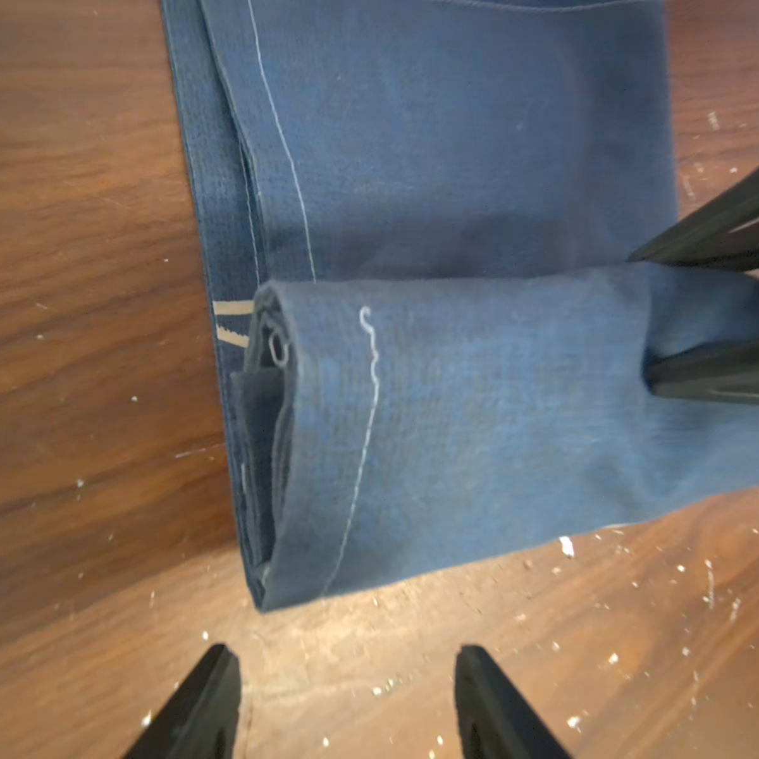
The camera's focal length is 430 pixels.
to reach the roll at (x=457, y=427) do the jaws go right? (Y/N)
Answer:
Y.
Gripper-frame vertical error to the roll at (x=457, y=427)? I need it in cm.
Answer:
3.0 up
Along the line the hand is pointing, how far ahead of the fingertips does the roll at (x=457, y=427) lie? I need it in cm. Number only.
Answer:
3.1
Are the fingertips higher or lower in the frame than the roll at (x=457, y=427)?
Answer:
Lower.
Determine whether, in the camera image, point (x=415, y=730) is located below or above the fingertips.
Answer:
Below.
